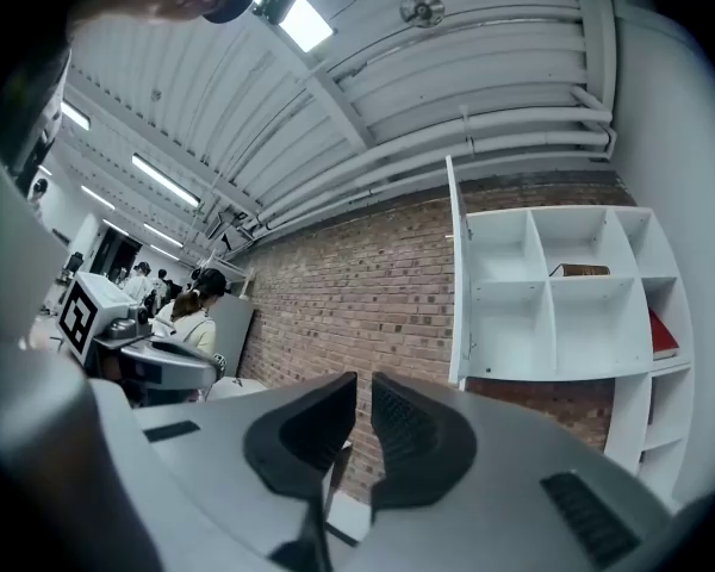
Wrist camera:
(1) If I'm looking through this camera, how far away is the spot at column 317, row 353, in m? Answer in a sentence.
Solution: The spot at column 317, row 353 appears at a camera distance of 1.25 m.
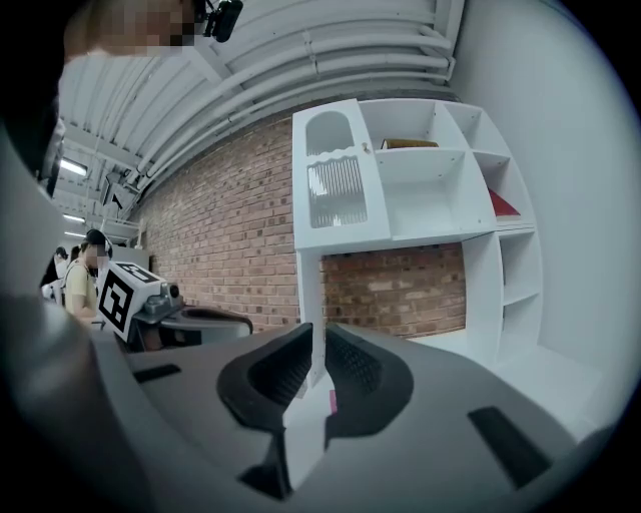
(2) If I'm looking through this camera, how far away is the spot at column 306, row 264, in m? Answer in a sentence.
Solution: The spot at column 306, row 264 appears at a camera distance of 0.55 m.
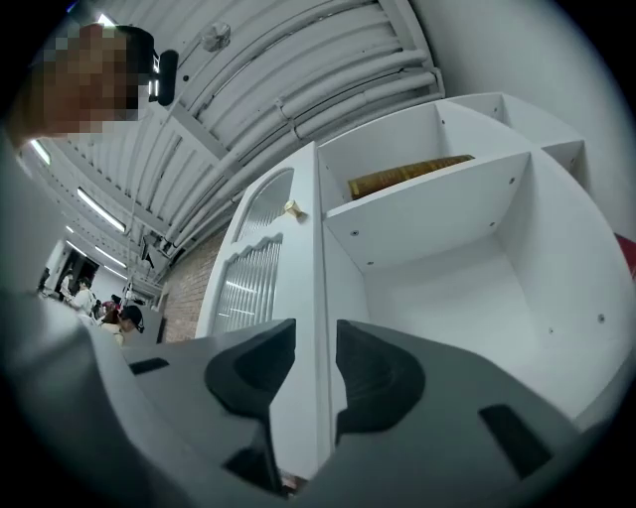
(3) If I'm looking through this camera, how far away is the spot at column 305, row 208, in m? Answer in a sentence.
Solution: The spot at column 305, row 208 appears at a camera distance of 0.23 m.
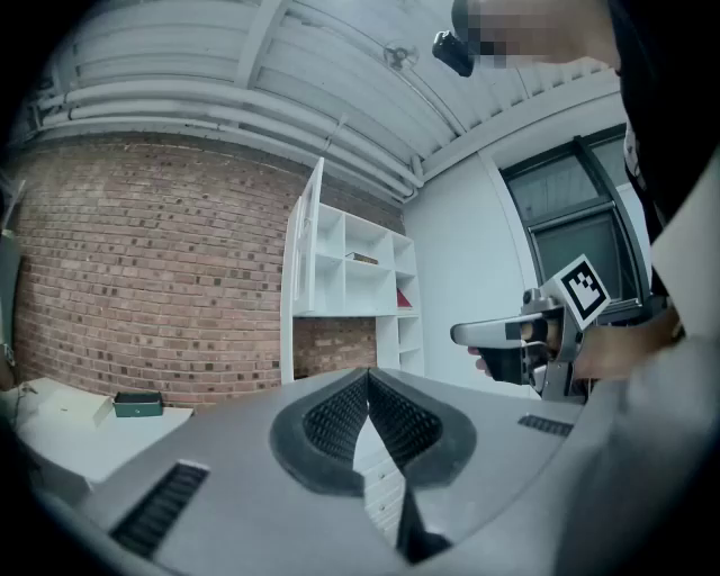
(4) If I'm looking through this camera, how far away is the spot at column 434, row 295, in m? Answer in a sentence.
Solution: The spot at column 434, row 295 appears at a camera distance of 1.52 m.
